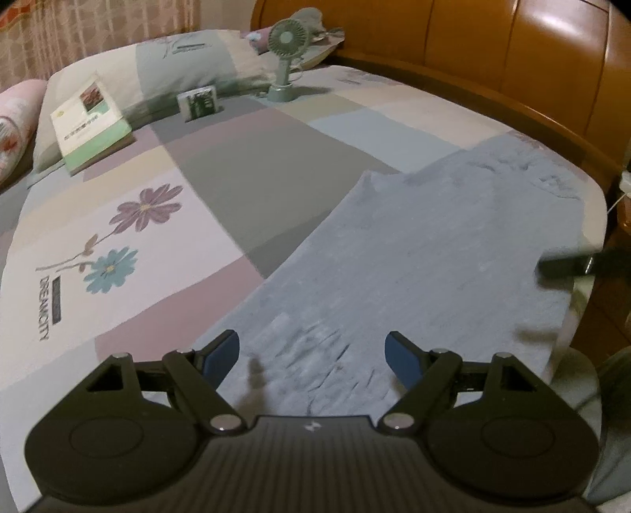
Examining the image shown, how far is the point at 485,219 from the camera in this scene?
311mm

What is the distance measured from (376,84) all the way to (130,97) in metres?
0.66

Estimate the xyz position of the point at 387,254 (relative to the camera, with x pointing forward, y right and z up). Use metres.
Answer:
(0.265, 0.068, 0.011)

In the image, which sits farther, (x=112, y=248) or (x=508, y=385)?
(x=112, y=248)

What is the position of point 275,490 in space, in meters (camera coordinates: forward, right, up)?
(0.038, -0.006, -0.037)

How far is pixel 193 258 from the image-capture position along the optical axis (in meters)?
0.28

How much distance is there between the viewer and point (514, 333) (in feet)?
0.69

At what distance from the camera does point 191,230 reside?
0.30 m

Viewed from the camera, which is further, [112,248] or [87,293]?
[112,248]

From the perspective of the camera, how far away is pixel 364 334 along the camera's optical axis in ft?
0.70

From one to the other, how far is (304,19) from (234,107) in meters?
0.67

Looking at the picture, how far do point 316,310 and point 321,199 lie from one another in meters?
0.16

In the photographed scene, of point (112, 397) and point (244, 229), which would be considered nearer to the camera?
point (112, 397)

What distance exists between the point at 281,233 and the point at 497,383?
254 mm

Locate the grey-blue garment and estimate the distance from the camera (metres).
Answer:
(414, 245), 0.275 metres

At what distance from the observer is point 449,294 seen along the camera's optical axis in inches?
9.35

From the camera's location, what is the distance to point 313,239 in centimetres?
27.0

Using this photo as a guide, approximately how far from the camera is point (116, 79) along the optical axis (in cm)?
48.3
